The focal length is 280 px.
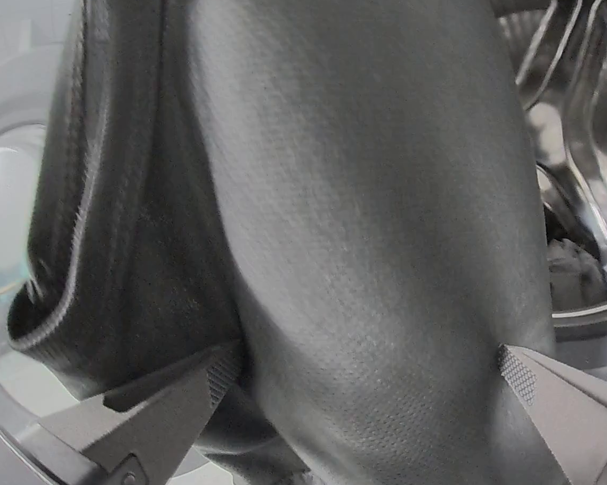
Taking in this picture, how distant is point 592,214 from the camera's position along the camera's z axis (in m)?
0.255

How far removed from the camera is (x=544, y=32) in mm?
213

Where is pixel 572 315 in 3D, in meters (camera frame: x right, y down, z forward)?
(0.224, 0.073, 0.166)

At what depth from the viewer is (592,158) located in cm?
22.8

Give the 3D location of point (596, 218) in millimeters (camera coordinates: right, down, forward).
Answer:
(404, -22, 253)

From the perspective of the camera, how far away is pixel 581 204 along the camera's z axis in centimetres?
26.1

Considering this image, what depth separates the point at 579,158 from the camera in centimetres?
23.9

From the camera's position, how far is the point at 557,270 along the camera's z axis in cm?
20.7

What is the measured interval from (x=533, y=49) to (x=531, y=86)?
0.184 ft

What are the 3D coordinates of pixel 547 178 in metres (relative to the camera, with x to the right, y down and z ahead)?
(0.332, -0.083, 0.282)

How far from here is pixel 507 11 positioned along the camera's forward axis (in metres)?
0.243

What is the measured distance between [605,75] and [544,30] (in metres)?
0.105

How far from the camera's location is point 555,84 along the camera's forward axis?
8.90 inches

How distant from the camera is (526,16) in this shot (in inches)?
8.86
